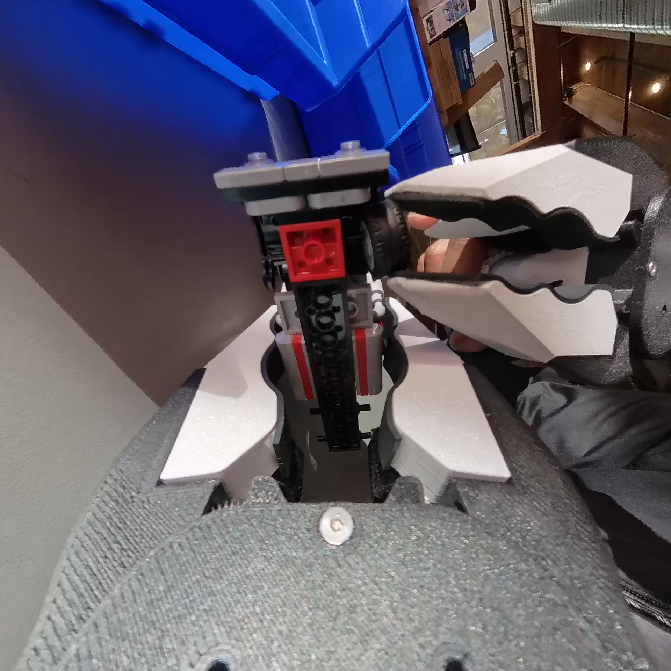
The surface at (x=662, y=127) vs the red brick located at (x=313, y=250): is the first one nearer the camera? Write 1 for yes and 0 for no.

0

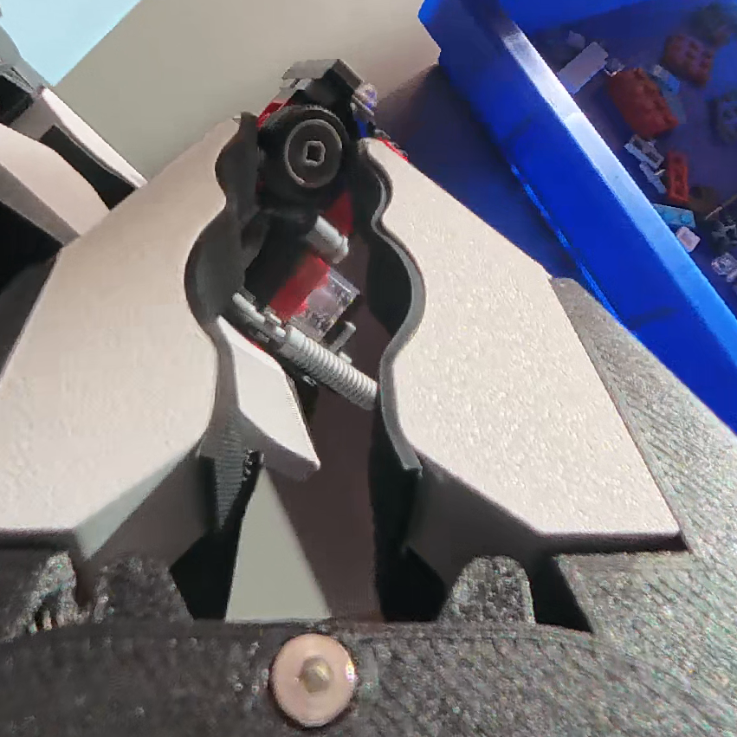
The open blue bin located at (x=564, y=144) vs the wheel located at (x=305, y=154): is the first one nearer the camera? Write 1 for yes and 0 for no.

0

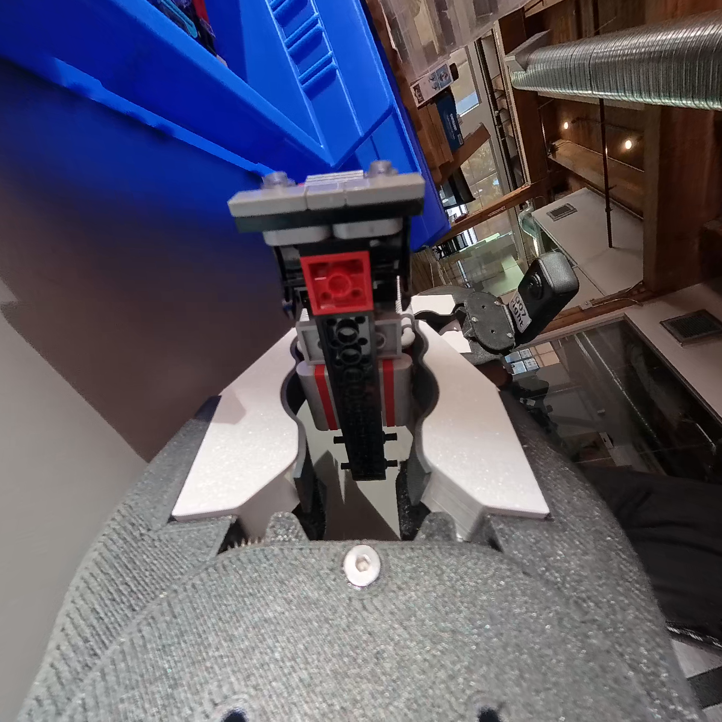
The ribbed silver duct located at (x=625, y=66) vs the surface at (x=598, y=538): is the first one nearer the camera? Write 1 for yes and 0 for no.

0

